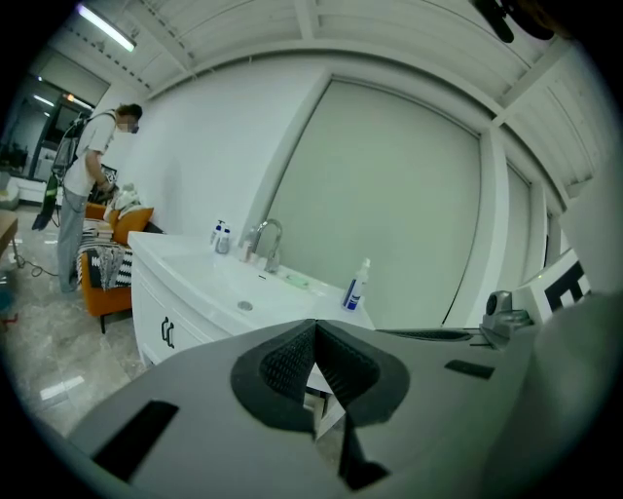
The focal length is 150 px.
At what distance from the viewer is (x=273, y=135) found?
0.808 m

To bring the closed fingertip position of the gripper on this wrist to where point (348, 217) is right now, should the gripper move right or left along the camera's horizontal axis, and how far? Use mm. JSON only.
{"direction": "right", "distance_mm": 217}

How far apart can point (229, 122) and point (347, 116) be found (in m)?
0.939

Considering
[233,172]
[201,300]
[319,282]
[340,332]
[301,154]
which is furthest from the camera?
[301,154]

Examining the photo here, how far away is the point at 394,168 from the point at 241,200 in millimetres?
1038

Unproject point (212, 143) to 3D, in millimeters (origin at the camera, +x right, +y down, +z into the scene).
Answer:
(-791, -818, 873)

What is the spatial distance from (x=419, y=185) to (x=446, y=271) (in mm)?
645

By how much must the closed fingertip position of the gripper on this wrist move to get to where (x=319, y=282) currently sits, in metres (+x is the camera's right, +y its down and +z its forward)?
(0.023, 0.124, 0.641)

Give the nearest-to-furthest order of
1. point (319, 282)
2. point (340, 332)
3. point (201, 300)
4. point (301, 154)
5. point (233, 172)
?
1. point (340, 332)
2. point (201, 300)
3. point (319, 282)
4. point (233, 172)
5. point (301, 154)

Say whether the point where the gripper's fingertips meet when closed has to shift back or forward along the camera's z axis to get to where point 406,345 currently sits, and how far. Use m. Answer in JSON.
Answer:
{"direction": "back", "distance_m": 0.052}

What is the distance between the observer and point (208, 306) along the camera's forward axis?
11.23 inches

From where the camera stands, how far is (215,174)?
0.852 metres

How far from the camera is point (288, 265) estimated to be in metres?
0.963

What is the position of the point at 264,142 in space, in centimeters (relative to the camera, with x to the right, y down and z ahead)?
(-32.3, -68.8, 81.4)

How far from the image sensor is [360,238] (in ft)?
2.988

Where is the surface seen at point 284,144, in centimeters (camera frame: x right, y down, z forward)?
(-19.5, -69.3, 85.8)

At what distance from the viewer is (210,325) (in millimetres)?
326

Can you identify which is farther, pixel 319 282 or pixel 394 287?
pixel 394 287

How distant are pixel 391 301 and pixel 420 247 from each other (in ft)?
1.357

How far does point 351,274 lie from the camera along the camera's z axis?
3.005 ft

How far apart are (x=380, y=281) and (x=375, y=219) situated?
399mm

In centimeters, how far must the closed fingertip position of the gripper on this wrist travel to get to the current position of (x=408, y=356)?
7.0

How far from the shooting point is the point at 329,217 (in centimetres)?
93.4

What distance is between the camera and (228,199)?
0.830 meters

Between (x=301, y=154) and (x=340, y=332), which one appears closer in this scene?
(x=340, y=332)

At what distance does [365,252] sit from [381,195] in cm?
39.7
